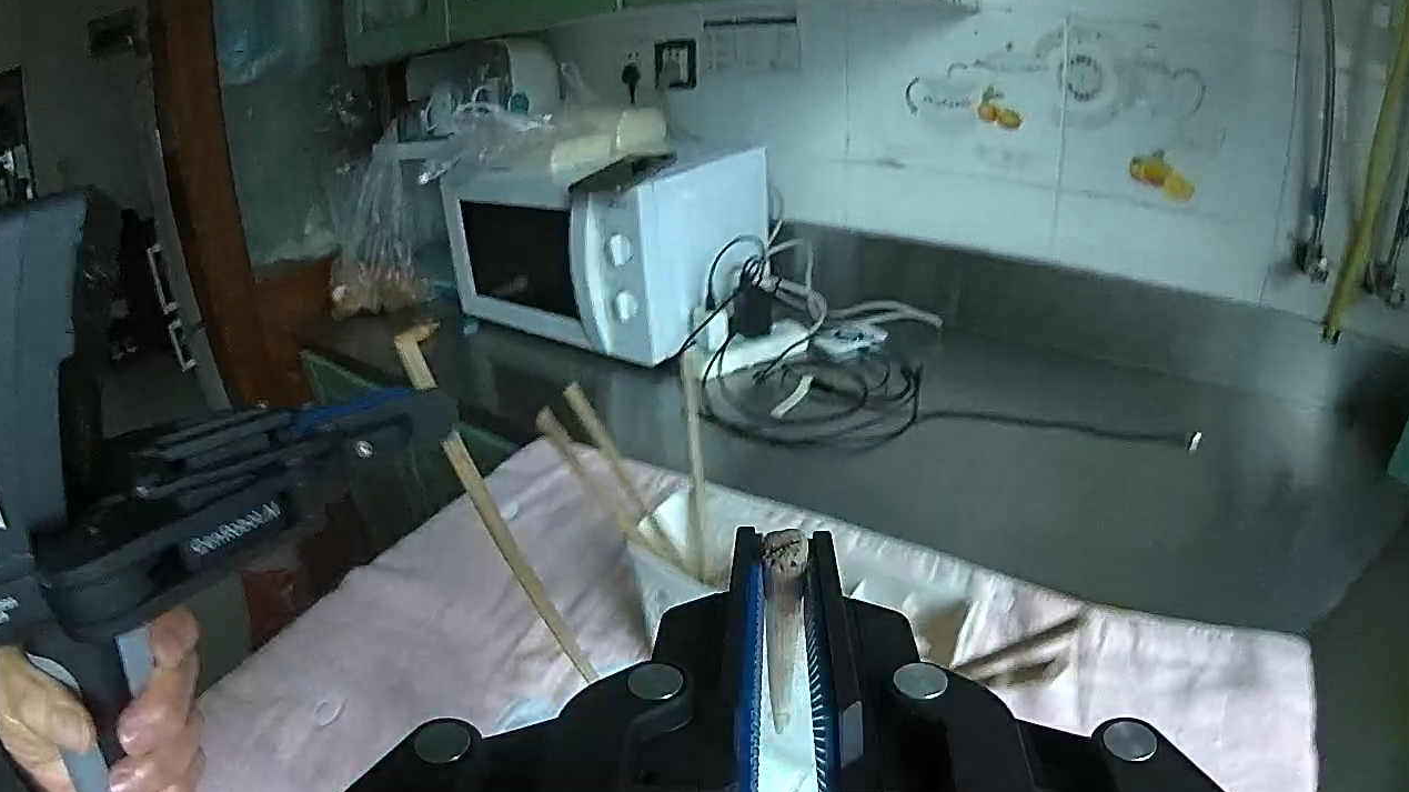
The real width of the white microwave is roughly 25.6 centimetres.
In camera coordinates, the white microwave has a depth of 84.3 centimetres.
